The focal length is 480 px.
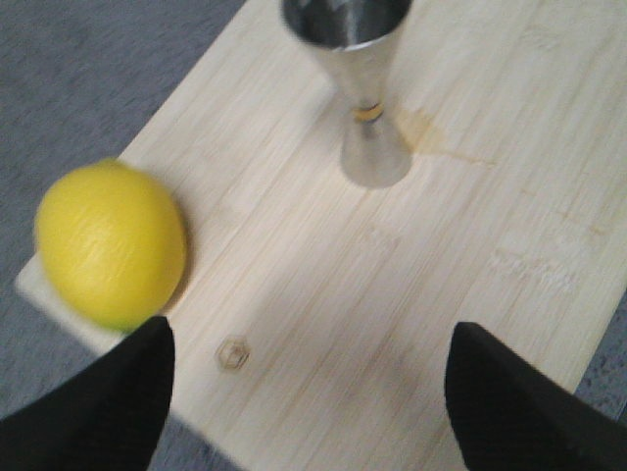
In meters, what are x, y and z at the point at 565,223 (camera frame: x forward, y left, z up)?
(0.241, -0.124, -0.004)

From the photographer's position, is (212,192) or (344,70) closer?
(344,70)

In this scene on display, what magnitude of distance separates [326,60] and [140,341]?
11.6cm

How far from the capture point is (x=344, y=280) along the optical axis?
0.814 feet

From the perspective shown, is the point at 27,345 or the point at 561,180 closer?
the point at 561,180

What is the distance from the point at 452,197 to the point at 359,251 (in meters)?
0.06

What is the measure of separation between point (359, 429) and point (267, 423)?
0.140ft

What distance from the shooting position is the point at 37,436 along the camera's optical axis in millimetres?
68

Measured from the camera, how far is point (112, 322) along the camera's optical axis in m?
0.22

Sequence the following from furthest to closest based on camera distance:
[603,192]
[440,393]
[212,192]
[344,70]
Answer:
[212,192] > [603,192] > [440,393] > [344,70]

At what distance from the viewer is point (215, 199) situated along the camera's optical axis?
27.9cm

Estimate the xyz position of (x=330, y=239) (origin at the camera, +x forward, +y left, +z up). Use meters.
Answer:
(0.258, -0.009, -0.013)

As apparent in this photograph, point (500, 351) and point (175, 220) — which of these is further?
point (175, 220)

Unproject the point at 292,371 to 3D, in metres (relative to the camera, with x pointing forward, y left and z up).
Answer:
(0.234, 0.010, -0.075)

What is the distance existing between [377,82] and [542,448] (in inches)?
5.87

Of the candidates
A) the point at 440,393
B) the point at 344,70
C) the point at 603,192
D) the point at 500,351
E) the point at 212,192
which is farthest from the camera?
the point at 212,192

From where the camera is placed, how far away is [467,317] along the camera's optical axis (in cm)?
23.1

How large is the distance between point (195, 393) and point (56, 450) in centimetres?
18.4

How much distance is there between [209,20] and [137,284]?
23.0cm

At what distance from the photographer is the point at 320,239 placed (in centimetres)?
25.9

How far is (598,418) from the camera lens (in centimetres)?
7.6

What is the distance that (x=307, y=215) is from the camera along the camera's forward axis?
266 millimetres

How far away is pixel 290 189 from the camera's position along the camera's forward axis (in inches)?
10.80
